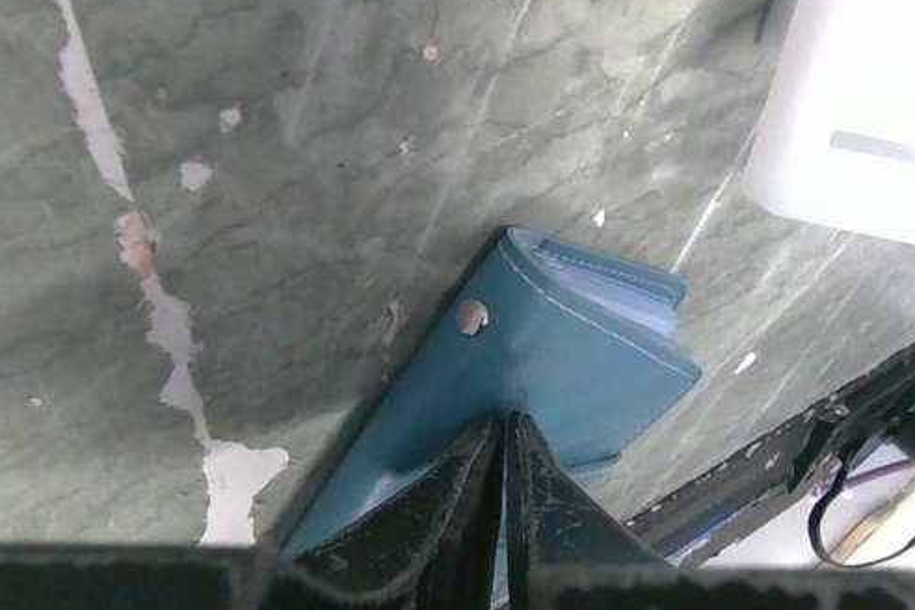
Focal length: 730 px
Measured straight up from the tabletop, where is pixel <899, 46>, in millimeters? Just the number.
36
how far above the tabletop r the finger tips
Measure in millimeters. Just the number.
20
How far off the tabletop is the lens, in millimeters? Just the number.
87
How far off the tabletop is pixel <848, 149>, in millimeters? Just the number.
37
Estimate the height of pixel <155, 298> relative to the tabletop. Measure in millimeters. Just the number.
0
